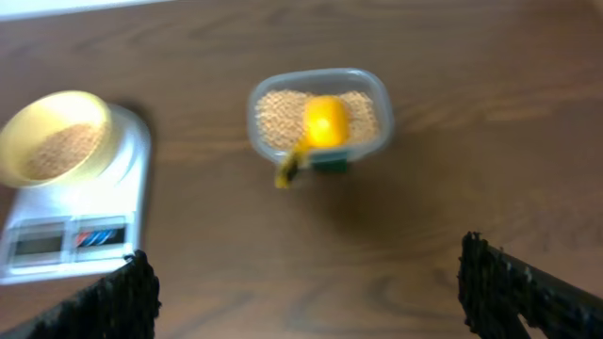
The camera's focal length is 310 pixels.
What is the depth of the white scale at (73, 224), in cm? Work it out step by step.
Physical span ≈ 15.7 cm
Opposite edges: (19, 190), (142, 204)
Span in pixels = √((142 − 19)² + (204 − 190)²) = 124 px
Distance from the camera = focal length × physical span ÷ span in pixels = 310 × 15.7 ÷ 124 = 39.2 cm
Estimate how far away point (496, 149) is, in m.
0.40
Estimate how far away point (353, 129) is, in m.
0.38
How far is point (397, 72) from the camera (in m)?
0.47
